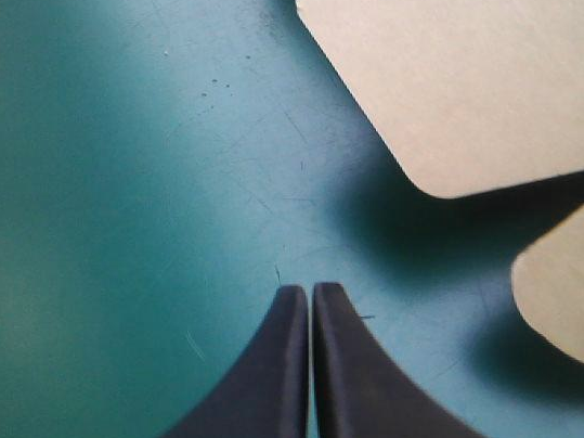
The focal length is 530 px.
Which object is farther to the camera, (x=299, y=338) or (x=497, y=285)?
(x=497, y=285)

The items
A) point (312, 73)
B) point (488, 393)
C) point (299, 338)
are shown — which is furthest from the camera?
point (312, 73)

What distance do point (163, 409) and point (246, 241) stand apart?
9.4 centimetres

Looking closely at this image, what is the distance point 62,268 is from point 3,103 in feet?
0.469

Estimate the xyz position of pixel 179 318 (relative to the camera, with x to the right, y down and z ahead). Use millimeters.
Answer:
(-59, 52, 288)

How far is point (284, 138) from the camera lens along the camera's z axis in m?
0.336

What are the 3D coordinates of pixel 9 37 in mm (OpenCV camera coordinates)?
(-213, -137, 405)

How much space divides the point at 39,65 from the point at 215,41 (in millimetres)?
127

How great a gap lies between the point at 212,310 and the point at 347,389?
217 millimetres

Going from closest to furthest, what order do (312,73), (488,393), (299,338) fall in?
(299,338)
(488,393)
(312,73)

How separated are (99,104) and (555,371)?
1.029 feet

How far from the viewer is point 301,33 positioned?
378 mm

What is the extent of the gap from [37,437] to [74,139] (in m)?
0.178

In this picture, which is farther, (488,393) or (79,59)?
(79,59)

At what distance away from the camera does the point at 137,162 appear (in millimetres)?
338

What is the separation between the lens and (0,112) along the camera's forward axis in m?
0.369

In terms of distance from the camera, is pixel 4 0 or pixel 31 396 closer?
pixel 31 396

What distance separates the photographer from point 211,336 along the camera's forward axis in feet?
0.924

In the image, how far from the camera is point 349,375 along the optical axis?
81 millimetres

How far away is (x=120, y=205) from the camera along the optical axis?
32.4 cm

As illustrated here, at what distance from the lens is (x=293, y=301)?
4.20 inches

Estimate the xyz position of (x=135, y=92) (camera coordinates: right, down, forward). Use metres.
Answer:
(-0.107, -0.087, 0.366)

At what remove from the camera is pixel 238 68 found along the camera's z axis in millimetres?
367
